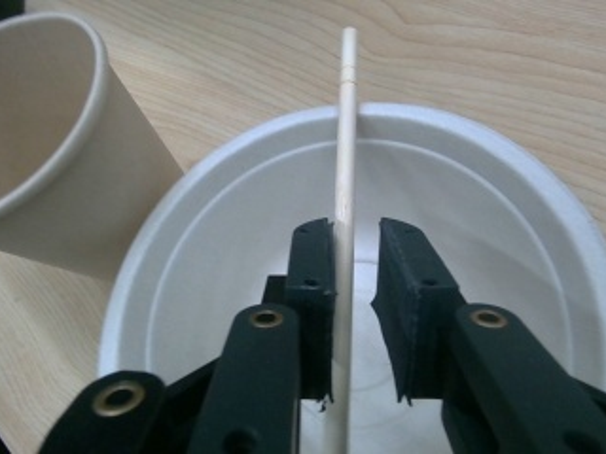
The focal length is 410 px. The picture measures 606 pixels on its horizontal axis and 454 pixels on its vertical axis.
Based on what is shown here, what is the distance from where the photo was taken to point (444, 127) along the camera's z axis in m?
0.120

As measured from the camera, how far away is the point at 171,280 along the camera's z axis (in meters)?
0.135

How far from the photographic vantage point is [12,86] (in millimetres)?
144

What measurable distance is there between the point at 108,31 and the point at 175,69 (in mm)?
73

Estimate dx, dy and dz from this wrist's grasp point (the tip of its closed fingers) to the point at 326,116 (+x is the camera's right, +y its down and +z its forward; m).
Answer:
(-0.005, -0.042, 0.022)

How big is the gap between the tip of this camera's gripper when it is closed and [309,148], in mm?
48

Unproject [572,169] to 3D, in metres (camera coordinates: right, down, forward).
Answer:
(0.104, -0.022, 0.154)

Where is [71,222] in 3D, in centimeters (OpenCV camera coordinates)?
(-6.4, -0.1, 11.6)

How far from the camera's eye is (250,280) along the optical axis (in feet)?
0.530

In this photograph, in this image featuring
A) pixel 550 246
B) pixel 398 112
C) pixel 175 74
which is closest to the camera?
pixel 550 246

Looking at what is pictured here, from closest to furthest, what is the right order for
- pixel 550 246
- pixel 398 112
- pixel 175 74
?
1. pixel 550 246
2. pixel 398 112
3. pixel 175 74

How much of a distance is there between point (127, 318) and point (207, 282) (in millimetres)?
31

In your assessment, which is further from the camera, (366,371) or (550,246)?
(366,371)

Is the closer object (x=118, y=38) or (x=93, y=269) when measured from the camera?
(x=93, y=269)

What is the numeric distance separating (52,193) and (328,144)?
0.276 ft

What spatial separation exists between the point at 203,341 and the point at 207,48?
0.563 ft

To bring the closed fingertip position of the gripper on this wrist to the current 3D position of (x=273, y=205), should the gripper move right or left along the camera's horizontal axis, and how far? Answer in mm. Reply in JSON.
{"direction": "left", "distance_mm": 24}

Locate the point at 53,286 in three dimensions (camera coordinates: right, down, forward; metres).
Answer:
(-0.117, 0.028, 0.197)

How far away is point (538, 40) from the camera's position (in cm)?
18.3

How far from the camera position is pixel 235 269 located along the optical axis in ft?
0.517

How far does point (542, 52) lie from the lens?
17.9 cm

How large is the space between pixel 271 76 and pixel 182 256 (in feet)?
0.387

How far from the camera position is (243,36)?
23.3 centimetres

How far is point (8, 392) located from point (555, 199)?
21.8cm

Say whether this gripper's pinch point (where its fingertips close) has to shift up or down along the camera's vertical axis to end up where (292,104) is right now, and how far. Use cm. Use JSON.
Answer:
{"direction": "up", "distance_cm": 6.6}

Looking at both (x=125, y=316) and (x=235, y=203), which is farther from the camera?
(x=235, y=203)

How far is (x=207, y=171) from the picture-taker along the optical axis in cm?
13.8
